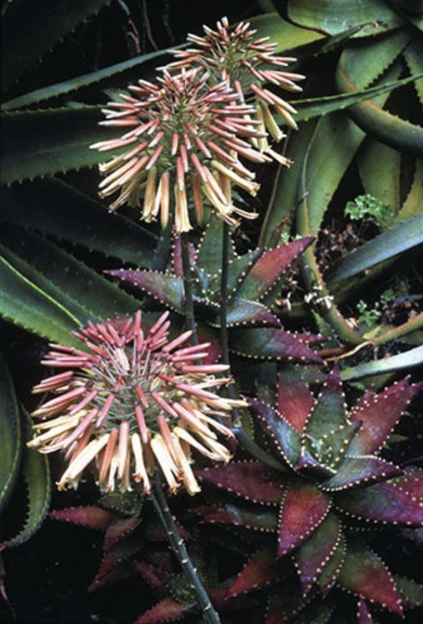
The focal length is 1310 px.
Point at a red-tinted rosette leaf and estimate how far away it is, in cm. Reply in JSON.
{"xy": [247, 480], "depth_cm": 110.0}
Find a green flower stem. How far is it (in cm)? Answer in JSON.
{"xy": [188, 287], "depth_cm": 98.4}
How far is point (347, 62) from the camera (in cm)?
135.6
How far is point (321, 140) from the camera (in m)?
1.346
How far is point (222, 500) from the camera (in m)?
1.126
